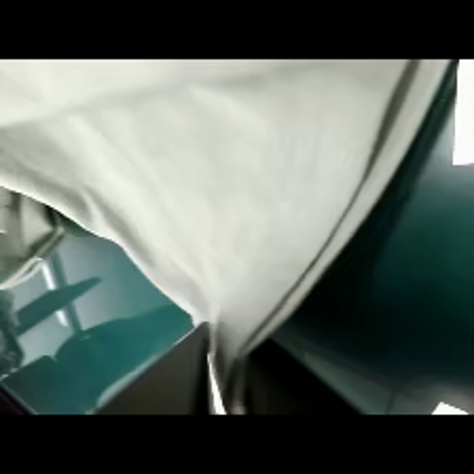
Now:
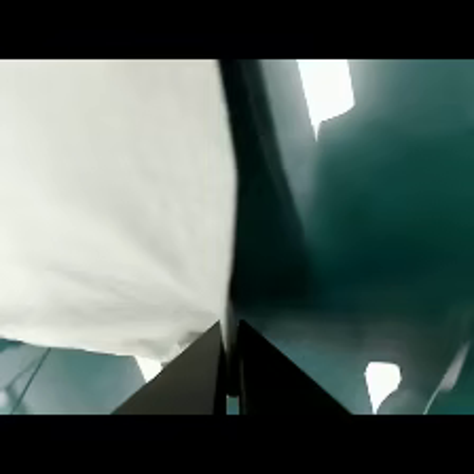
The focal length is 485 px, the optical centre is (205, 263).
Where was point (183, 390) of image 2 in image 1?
on the gripper
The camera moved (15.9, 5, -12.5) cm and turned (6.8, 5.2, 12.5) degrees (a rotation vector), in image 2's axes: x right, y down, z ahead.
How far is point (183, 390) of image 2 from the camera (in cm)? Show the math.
In image 1: it moves with the camera, so can't triangulate
Estimated depth: about 11.1 cm
